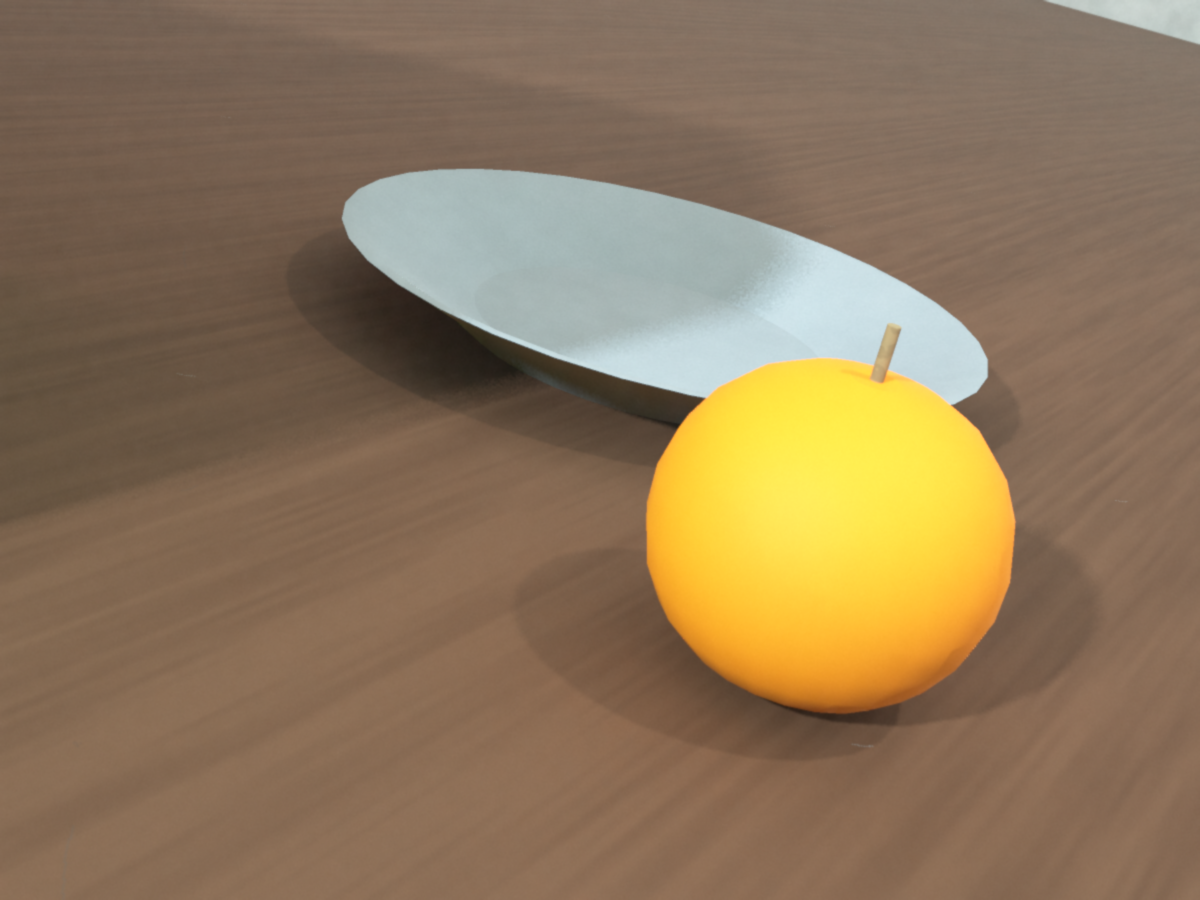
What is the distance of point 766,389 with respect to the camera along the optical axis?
0.252 m

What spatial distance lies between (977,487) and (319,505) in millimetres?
129

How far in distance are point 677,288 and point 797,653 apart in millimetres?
247

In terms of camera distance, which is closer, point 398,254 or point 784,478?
point 784,478

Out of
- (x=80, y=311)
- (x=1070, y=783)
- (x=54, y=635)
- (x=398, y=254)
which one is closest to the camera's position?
(x=54, y=635)

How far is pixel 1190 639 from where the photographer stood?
1.091 ft

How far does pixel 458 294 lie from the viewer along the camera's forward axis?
0.412m

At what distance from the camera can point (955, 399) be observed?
0.377m

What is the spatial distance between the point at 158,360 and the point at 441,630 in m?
0.119

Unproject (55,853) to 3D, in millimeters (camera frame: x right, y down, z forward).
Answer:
(-71, 53, 193)

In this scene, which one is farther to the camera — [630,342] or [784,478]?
[630,342]

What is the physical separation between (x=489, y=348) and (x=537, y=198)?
0.110 metres

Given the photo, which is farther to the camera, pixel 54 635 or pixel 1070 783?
pixel 1070 783

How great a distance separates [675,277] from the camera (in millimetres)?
479

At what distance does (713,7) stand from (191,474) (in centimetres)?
104.7

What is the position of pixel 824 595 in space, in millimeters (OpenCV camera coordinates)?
(36, 23, 235)

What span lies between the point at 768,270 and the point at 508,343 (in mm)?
158

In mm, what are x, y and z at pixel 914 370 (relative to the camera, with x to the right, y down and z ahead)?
(89, -22, 419)

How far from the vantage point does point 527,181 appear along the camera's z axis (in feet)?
1.593

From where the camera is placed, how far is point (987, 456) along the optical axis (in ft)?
0.827

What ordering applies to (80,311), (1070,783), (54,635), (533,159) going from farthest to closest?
(533,159), (80,311), (1070,783), (54,635)

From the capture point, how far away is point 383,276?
43.1cm

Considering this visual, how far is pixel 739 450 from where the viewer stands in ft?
0.799
